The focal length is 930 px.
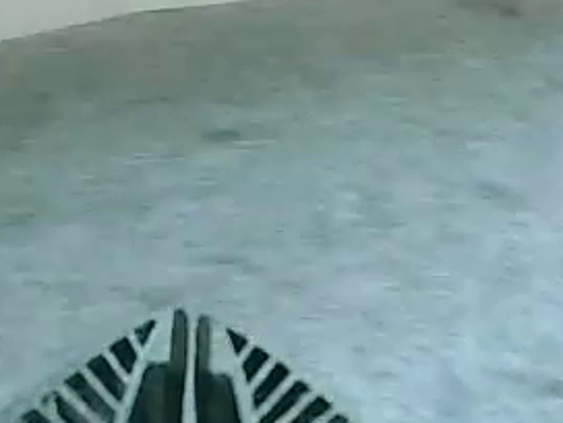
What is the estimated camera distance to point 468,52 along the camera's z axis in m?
0.48

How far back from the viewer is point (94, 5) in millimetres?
472

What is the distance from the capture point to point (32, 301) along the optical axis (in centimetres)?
30.6

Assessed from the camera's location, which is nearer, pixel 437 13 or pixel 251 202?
pixel 251 202

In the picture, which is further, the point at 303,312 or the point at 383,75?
the point at 383,75

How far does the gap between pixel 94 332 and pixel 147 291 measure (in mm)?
25

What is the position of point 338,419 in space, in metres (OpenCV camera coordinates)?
(0.006, 0.023, 0.107)

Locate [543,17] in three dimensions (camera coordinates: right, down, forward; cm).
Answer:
(14.6, -10.8, 52.1)

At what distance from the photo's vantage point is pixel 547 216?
1.197 feet

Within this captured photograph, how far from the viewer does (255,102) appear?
42.2cm

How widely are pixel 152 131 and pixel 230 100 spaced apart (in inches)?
1.77

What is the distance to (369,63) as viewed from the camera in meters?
0.46

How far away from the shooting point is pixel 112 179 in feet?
1.20

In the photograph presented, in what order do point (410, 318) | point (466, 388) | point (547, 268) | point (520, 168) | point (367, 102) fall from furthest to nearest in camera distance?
point (367, 102) → point (520, 168) → point (547, 268) → point (410, 318) → point (466, 388)

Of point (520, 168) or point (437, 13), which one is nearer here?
point (520, 168)

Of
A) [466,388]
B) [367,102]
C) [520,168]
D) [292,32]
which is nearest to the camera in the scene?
[466,388]

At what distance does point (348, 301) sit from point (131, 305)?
0.238 ft

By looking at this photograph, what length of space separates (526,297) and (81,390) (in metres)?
0.24

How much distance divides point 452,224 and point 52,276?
0.488 feet

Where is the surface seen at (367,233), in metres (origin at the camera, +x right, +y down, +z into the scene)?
(0.032, 0.008, 0.348)

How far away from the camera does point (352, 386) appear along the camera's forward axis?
284mm

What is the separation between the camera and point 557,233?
1.168ft

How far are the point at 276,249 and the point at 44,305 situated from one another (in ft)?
0.27
